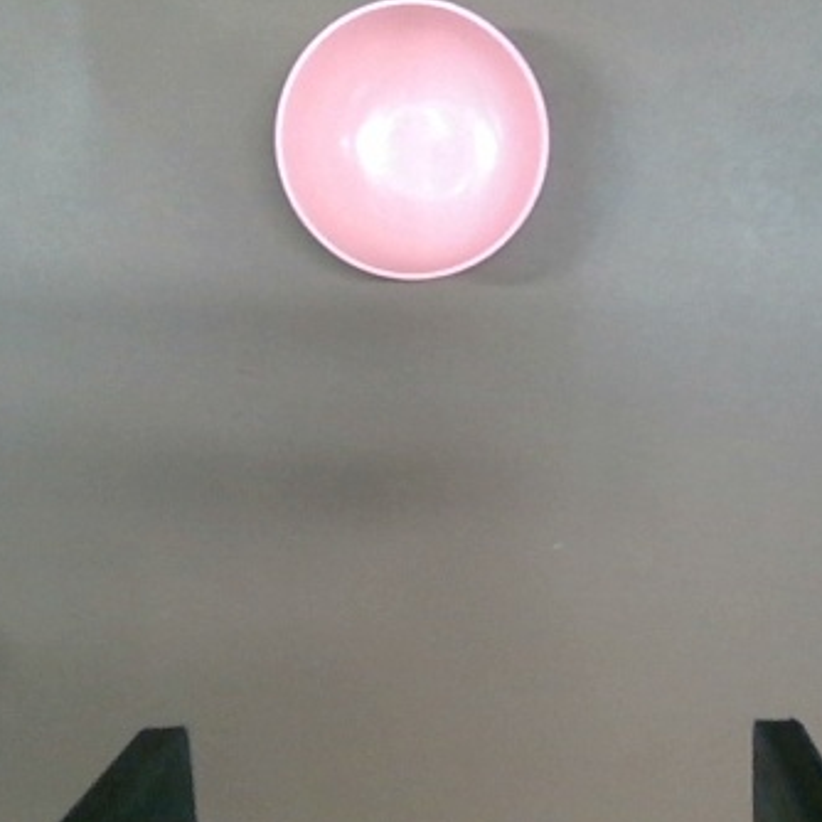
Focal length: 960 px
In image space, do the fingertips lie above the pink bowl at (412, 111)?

No.

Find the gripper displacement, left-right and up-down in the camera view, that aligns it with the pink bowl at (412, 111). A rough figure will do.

Approximately 5 cm left and 16 cm up.

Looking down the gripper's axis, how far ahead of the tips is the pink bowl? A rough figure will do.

About 36 cm.

